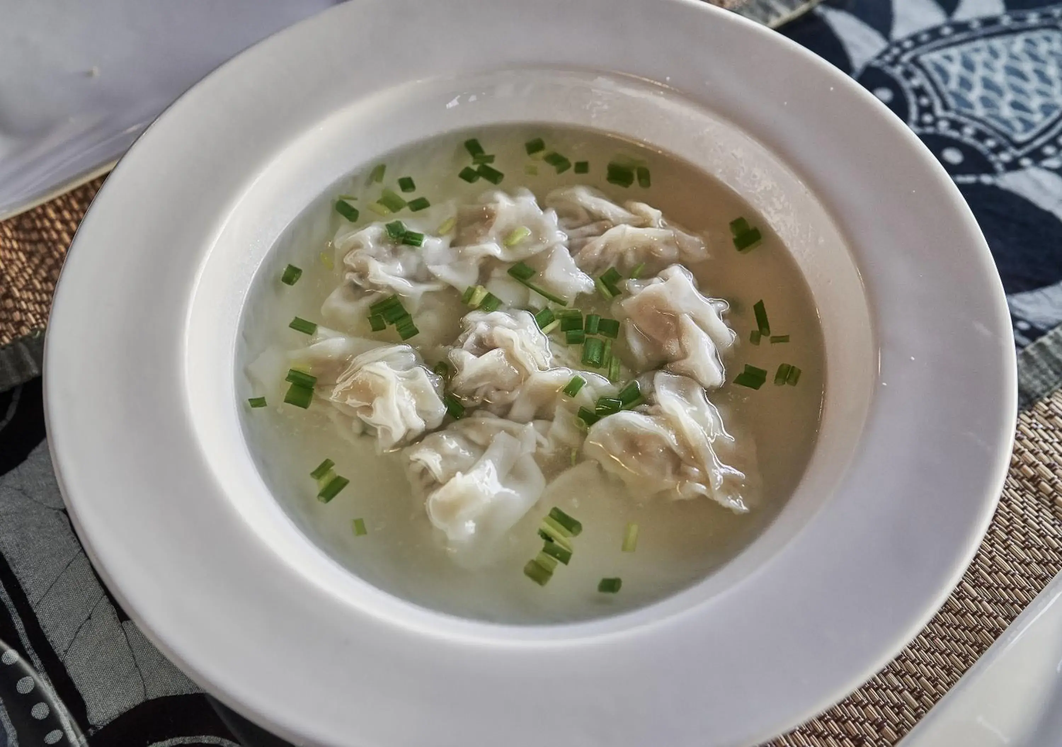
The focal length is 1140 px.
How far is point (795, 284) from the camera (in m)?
0.290
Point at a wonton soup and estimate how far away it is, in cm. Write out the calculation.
Location: (530, 375)
Endpoints: (241, 366), (819, 380)
Apparent size = √((819 - 241)² + (380 - 366)²) = 578 px
True size ≈ 14.2 cm
Depth = focal length · true size / apparent size = 1140 · 14.2 / 578 = 28.0 cm
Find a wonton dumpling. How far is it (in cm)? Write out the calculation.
Location: (477, 477)
Endpoints: (432, 524), (530, 424)
Apparent size = √((530 - 432)² + (524 - 424)²) = 140 px
True size ≈ 3.3 cm
Depth = focal length · true size / apparent size = 1140 · 3.3 / 140 = 26.9 cm
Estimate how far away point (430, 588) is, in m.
0.250
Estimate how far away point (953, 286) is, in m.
0.247
